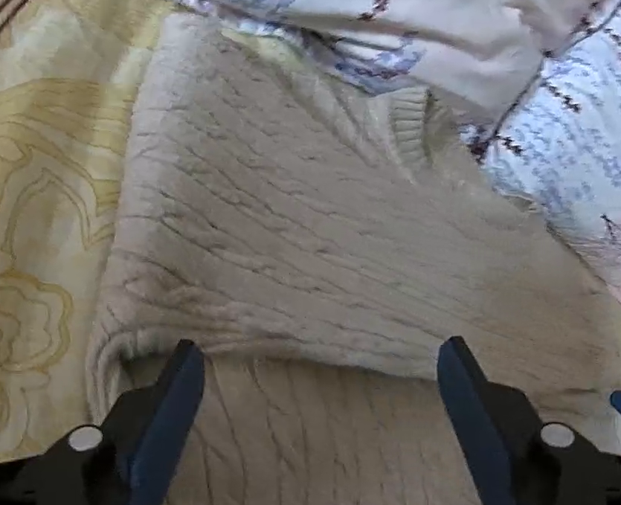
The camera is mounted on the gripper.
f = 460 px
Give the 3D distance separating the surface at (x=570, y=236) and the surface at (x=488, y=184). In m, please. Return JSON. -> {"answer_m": 0.153}
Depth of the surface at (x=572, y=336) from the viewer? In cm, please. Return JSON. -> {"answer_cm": 35.4}
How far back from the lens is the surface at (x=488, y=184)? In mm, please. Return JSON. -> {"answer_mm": 358}
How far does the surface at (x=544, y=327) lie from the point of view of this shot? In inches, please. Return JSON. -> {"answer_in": 12.8}
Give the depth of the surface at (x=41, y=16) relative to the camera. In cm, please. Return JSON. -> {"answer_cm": 16.0}
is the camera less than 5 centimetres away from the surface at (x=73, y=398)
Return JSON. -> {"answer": false}
